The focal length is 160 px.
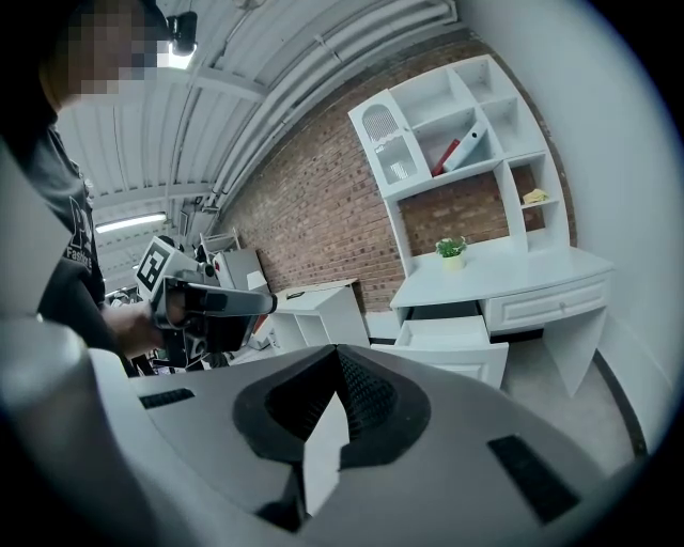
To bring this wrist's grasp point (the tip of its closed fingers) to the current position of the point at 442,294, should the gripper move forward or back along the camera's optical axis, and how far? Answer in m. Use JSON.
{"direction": "forward", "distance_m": 0.483}

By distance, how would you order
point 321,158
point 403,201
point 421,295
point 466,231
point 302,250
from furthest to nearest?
point 302,250 > point 321,158 > point 403,201 > point 466,231 > point 421,295

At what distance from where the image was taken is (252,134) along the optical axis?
4.441 ft

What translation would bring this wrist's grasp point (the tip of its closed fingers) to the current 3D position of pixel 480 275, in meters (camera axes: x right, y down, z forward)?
(0.660, -0.020, 0.502)

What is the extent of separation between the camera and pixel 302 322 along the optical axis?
1258 mm

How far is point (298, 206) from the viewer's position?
1684 mm

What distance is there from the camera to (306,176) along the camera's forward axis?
152.6 cm

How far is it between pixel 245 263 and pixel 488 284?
8.403 ft

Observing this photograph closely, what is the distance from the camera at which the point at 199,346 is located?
6.33 inches

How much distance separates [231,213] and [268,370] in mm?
3427

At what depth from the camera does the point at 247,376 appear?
58mm

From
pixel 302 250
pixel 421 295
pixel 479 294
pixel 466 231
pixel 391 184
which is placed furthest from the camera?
pixel 302 250

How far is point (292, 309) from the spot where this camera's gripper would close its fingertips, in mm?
1158

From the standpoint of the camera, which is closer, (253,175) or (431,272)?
(431,272)

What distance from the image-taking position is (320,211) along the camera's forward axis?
5.085 ft

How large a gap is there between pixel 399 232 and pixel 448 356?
79.1 centimetres

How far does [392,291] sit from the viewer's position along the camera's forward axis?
4.471 ft

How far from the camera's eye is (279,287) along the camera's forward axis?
7.565ft

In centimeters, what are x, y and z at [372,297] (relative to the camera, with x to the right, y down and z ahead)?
(31.2, 28.0, 149.2)

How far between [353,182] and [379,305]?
113.1cm

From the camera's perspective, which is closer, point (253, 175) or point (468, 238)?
point (468, 238)

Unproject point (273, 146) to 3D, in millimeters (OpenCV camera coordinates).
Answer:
(-831, -1518, 1659)

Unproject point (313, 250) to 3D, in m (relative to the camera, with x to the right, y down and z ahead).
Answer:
(-0.282, -0.191, 1.740)

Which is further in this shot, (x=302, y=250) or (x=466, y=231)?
(x=302, y=250)

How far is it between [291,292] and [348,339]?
2.917ft

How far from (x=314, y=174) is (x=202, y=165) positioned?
1911 mm

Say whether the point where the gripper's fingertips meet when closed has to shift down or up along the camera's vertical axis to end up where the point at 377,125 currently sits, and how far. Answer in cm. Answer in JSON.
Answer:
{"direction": "up", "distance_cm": 90.5}
